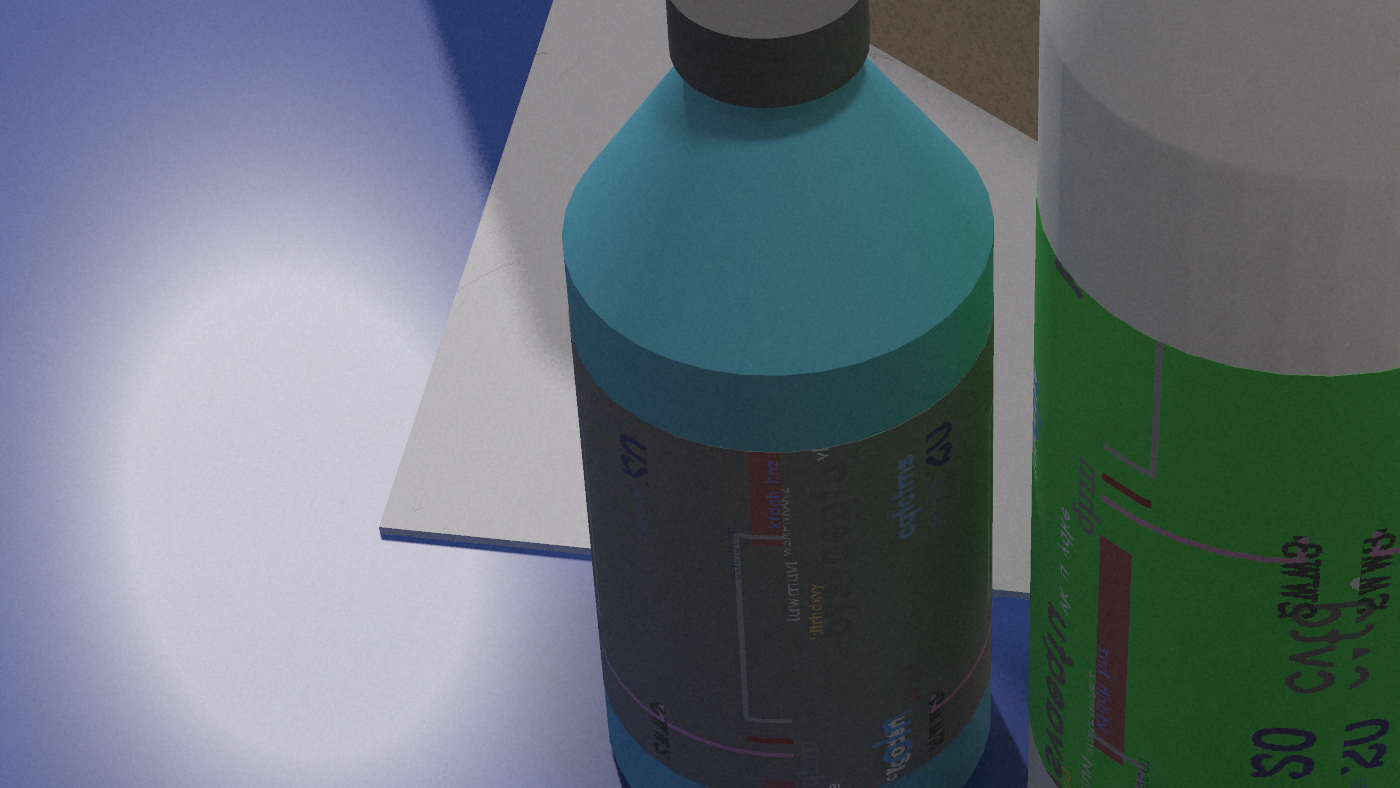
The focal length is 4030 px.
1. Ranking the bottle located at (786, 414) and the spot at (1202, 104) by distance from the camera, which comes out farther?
The bottle located at (786, 414).
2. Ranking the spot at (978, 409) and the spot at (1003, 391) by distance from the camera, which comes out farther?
The spot at (1003, 391).
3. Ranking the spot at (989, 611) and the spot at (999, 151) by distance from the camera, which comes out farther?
The spot at (999, 151).
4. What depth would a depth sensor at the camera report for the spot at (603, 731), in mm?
Roughly 704 mm.
